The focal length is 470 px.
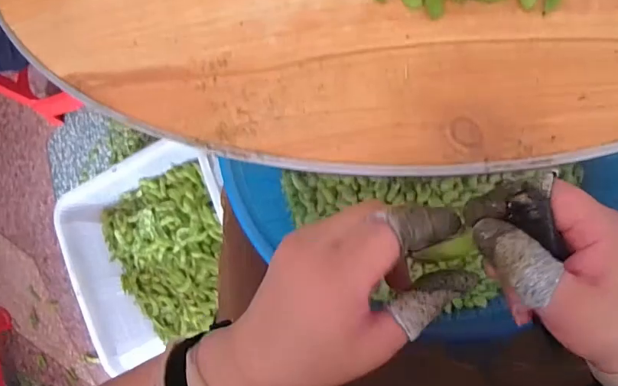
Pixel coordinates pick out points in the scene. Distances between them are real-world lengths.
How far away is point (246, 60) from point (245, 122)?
0.040 meters

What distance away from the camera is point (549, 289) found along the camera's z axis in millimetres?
194

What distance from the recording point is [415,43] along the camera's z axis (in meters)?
0.268

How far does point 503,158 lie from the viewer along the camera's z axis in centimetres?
25.3

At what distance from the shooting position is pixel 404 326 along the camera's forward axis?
21.9cm

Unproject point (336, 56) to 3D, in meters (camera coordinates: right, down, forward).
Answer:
(0.016, -0.083, 0.278)

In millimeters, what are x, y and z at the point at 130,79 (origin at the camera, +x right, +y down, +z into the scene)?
(-129, -77, 312)

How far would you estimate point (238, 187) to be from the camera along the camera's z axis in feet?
1.463

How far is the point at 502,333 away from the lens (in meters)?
0.311

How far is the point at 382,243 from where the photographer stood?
8.24 inches

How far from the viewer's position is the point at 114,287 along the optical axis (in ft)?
3.023

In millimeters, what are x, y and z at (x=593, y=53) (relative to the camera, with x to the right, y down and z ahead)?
(173, -84, 241)

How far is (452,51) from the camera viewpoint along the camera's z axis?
262 mm
